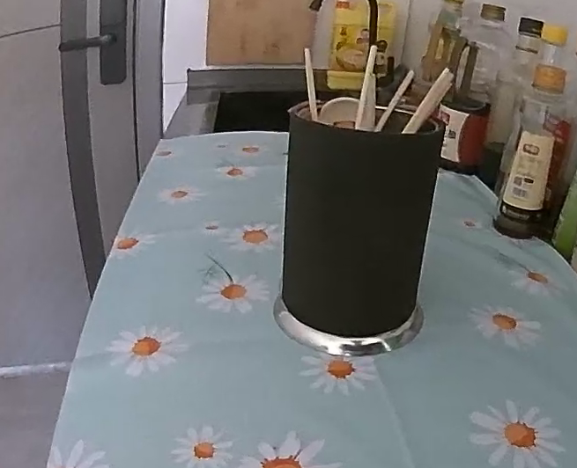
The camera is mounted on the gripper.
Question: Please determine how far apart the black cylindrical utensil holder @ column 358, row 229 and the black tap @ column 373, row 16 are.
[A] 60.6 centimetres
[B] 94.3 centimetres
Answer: [B]

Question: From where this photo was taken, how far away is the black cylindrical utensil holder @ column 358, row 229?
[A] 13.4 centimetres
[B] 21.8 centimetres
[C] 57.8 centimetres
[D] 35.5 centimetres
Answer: [D]

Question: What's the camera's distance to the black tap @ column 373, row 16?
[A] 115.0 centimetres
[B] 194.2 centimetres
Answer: [A]

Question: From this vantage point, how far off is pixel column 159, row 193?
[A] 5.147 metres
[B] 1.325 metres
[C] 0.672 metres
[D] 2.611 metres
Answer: [C]

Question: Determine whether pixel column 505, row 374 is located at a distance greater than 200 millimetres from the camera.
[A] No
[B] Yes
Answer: [B]

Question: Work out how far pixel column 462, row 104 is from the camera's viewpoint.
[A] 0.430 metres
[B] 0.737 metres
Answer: [B]

